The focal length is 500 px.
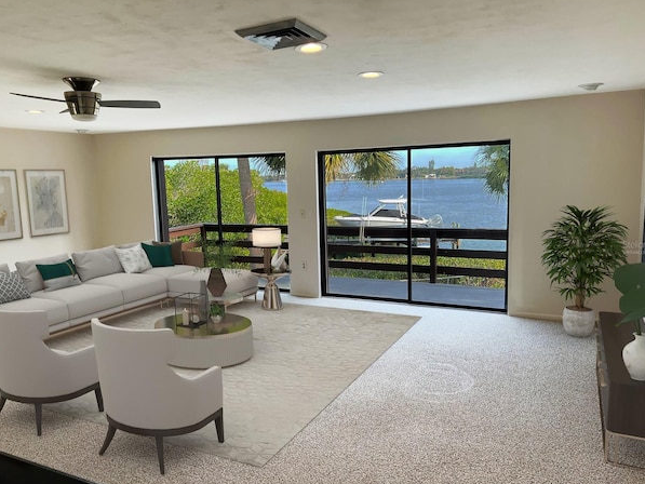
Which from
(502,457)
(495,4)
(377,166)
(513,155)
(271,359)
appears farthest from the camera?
(377,166)

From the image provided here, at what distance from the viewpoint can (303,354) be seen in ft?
16.2

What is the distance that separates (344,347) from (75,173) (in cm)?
570

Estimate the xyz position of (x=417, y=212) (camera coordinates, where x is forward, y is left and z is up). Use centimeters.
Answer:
(676, -127, 40)

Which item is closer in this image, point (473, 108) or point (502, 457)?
point (502, 457)

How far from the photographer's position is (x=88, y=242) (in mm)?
8502

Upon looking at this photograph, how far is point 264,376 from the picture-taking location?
4406mm

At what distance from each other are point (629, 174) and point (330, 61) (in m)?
3.76

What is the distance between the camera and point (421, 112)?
6.36 meters

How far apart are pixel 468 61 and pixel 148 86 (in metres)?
2.60

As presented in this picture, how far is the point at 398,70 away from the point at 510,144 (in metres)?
2.63

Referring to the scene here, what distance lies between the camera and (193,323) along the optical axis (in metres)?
4.84

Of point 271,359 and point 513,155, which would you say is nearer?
point 271,359

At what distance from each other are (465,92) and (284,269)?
322cm

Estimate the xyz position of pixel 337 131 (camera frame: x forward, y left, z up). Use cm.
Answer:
(693, -21, 152)

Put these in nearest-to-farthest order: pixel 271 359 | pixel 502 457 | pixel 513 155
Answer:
pixel 502 457 < pixel 271 359 < pixel 513 155

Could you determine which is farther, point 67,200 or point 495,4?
point 67,200

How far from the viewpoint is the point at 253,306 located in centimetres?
689

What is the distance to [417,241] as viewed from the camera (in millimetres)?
6811

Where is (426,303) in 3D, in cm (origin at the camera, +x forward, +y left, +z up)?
(682, -140, -83)

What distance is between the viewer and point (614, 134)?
540 cm

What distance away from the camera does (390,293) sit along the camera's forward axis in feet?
23.4

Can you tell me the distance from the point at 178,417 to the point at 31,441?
1.17m
